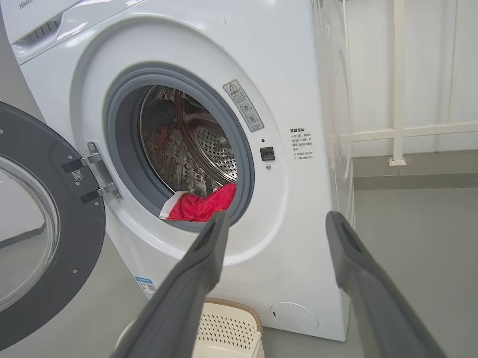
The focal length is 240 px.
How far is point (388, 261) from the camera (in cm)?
67.2
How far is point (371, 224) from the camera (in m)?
0.838
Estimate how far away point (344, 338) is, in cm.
47.1
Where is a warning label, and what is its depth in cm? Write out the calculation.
Pixel: (237, 95)
Opposite edges: (229, 82), (259, 129)
Apparent size = sqrt((259 - 229)**2 + (129 - 82)**2) = 56 px
Physical size ~ 7.8 cm
Depth = focal length * physical size / apparent size = 240 * 7.8 / 56 = 33.4 cm
